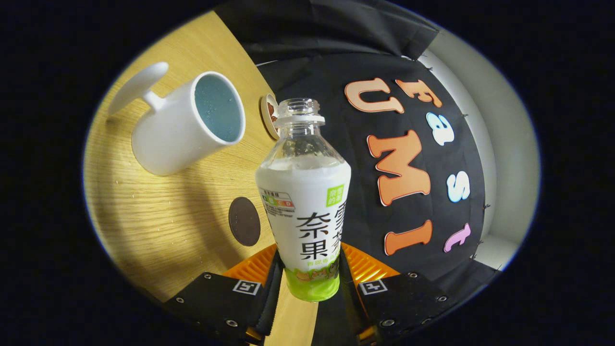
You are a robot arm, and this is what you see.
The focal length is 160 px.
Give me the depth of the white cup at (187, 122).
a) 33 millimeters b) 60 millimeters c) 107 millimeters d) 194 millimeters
b
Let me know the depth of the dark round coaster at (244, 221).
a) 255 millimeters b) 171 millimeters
a
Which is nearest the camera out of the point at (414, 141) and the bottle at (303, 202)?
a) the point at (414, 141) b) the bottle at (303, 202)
b
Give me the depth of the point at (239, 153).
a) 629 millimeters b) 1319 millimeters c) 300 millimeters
c
